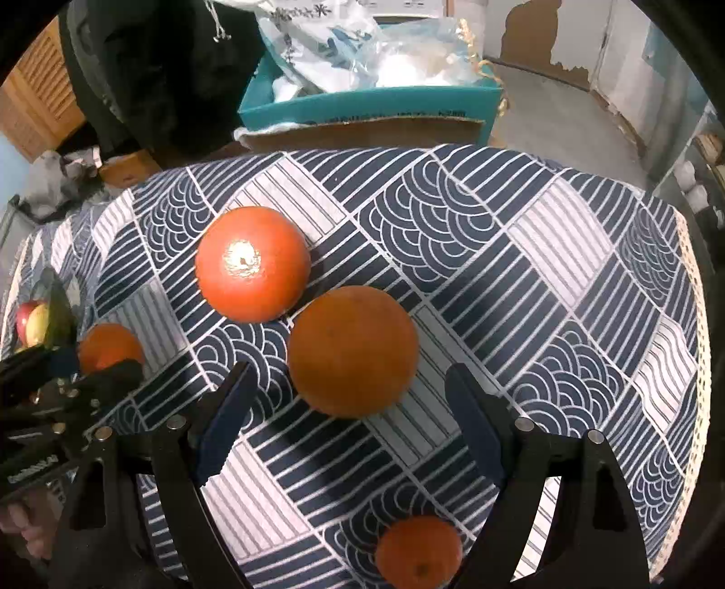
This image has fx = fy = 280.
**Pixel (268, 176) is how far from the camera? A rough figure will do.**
188 mm

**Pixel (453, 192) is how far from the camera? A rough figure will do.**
168 mm

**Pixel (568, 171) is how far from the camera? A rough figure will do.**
156 mm

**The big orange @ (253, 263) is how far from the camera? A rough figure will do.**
132 mm

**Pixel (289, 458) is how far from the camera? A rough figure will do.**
143 mm

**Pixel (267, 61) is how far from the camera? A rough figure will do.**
343 mm

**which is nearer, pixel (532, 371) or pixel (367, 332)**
pixel (367, 332)

